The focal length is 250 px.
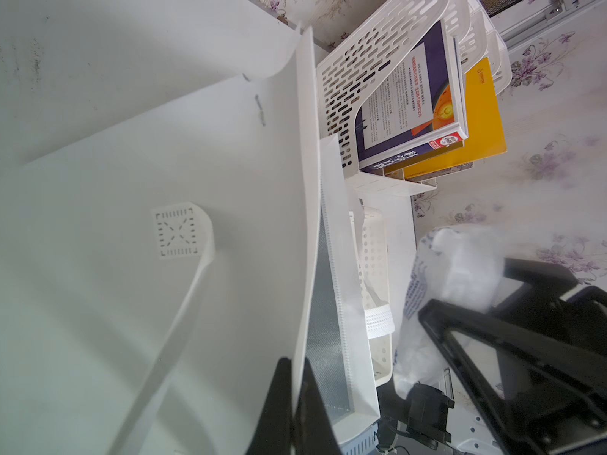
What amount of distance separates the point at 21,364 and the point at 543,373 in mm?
275

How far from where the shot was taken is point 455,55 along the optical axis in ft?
1.37

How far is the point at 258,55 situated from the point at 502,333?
0.54 metres

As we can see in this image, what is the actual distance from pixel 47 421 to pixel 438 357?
0.23 meters

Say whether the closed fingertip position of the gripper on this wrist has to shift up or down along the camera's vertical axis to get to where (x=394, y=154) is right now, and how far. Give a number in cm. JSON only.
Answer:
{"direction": "up", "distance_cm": 17.0}

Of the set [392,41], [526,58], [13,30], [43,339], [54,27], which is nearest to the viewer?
[43,339]

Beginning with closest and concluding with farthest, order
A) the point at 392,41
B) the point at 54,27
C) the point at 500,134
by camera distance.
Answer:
the point at 54,27
the point at 392,41
the point at 500,134

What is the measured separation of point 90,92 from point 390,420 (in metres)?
0.72

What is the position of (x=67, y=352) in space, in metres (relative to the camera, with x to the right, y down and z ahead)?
(-0.139, 0.069, 0.145)

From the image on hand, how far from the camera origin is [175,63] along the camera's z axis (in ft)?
1.26

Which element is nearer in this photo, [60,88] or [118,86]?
[60,88]

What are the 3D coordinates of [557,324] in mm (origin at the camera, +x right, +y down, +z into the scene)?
(148, 53, 155)

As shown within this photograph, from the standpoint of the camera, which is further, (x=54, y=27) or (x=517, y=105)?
(x=517, y=105)

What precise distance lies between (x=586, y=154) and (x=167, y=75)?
2.868 ft

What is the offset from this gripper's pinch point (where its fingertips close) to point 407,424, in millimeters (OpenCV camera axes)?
(195, 294, 390)

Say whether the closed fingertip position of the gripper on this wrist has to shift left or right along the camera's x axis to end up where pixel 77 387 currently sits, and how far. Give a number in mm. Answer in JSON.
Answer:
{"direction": "left", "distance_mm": 127}

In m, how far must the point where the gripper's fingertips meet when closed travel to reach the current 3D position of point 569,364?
0.12

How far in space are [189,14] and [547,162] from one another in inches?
32.97

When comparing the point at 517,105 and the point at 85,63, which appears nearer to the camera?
the point at 85,63

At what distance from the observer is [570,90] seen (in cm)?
61.3

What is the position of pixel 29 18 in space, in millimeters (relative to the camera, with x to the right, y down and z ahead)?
(-319, -228, 281)

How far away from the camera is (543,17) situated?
620 mm

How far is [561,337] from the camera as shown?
153 mm

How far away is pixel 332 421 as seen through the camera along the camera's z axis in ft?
0.72

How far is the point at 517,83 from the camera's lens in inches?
26.89

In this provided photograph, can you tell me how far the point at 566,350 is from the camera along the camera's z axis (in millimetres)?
115

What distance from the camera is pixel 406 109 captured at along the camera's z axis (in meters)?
0.44
